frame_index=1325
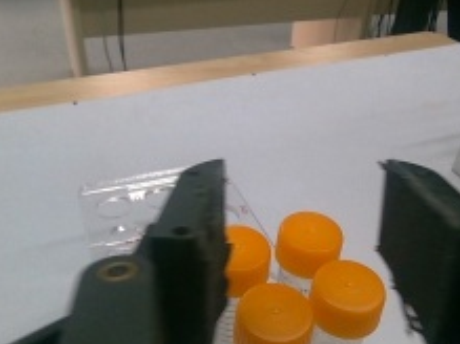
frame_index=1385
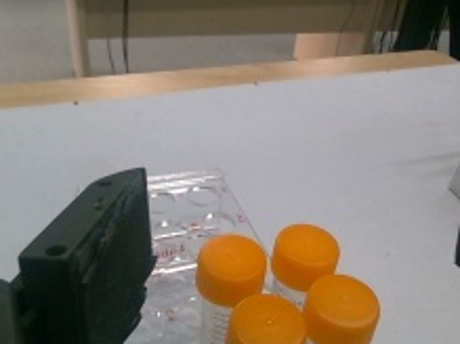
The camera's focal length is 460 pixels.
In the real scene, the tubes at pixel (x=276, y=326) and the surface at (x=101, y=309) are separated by 0.06m, point to point.
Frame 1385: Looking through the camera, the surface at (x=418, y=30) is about 1.52m away.
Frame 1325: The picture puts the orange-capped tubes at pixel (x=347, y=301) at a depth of 0.12m.
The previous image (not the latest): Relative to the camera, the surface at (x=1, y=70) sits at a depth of 2.17m.
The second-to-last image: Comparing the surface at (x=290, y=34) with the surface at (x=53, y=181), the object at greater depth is the surface at (x=290, y=34).
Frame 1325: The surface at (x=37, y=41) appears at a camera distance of 2.48m.
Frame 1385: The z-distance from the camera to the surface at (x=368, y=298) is 0.13m.
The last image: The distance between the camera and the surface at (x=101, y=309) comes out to 0.07m.
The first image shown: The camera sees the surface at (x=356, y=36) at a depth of 1.87m.
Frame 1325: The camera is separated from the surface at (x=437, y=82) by 0.54m.
